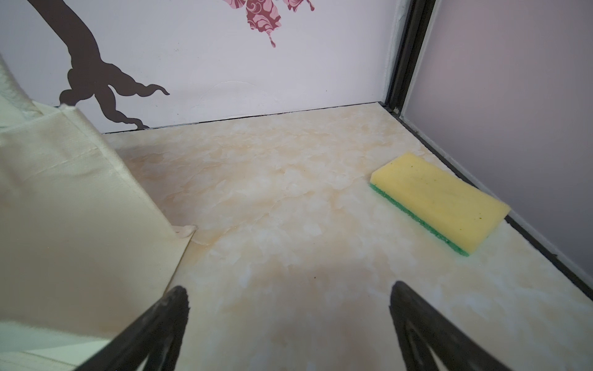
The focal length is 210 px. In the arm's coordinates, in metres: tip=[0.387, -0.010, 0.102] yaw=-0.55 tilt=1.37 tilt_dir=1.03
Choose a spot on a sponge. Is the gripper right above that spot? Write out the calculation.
Sponge: pixel (439, 203)
Going straight down, the gripper lands at: (297, 358)
Offset right in the image ≈ 0.156 m
Offset up in the image ≈ 0.118 m
Image right, in the arm's axes = (cos(yaw), sin(yaw)) = (cos(-0.55), sin(-0.55)) = (0.853, -0.523)
Image up, in the arm's axes = (-sin(yaw), cos(yaw)) = (0.523, 0.853)
Move = offset right × image right + offset up × image up = 0.156 × (0.853, -0.523) + 0.118 × (0.523, 0.853) = (0.195, 0.019) m
New position = tip + move = (0.387, -0.010) + (0.195, 0.019) = (0.582, 0.009) m
Length of the move = √(0.195² + 0.019²) = 0.196 m
Lined up (within 0.02 m)? 0.196 ≥ 0.02, so no
